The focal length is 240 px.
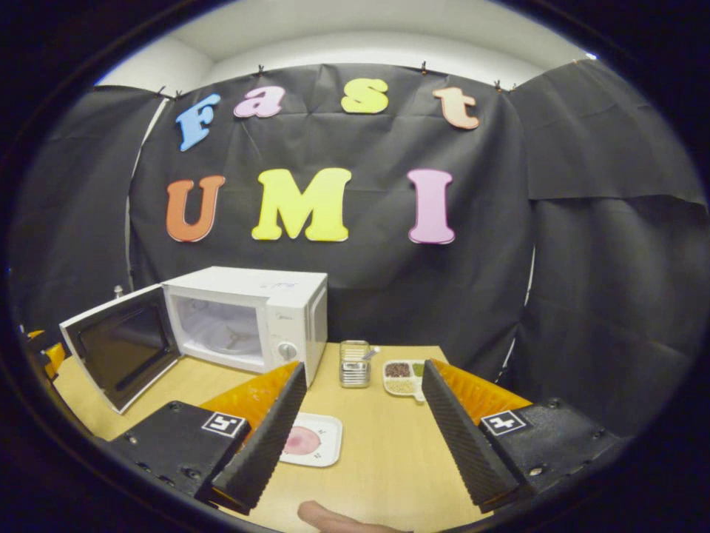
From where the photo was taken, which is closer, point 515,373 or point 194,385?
point 194,385

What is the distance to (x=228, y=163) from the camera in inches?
32.36

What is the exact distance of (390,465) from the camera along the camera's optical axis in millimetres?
270

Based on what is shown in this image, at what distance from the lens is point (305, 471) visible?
0.802 ft

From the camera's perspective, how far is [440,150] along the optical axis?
771 millimetres

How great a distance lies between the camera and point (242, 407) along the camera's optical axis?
0.077 meters

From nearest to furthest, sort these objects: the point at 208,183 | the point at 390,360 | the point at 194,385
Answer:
1. the point at 194,385
2. the point at 390,360
3. the point at 208,183

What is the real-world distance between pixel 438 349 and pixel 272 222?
789mm

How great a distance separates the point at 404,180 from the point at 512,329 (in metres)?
0.795

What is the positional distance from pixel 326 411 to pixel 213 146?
116.9cm

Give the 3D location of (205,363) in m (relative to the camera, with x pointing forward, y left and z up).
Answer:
(0.530, 0.413, -0.291)

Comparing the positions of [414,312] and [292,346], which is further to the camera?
[414,312]

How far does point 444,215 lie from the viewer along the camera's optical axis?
800 mm

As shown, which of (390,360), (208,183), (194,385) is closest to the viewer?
(194,385)

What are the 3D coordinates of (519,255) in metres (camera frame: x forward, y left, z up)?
(0.793, -0.637, 0.068)

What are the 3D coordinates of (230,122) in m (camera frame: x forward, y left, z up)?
(0.798, 0.536, 0.746)

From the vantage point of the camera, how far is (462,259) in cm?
81.6

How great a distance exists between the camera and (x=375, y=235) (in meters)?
0.831

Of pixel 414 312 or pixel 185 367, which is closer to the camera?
pixel 185 367

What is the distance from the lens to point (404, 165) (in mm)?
796

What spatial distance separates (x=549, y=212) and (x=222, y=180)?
1273 millimetres

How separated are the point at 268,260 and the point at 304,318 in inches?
18.96

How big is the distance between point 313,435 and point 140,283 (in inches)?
41.80
